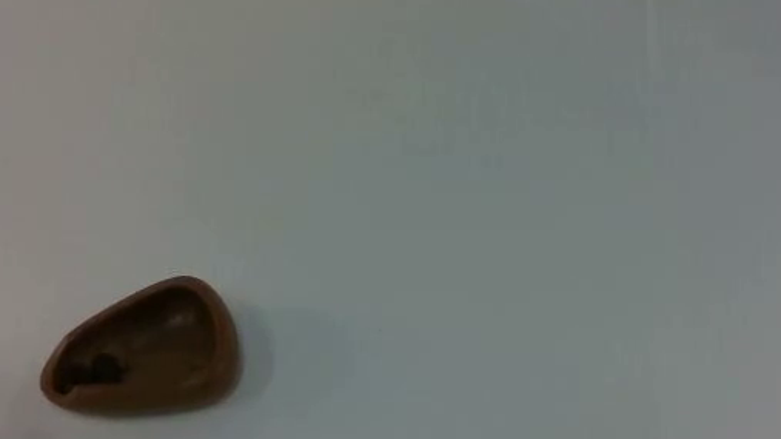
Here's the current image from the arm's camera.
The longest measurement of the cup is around 9.5 cm.
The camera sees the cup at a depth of 47.8 cm.
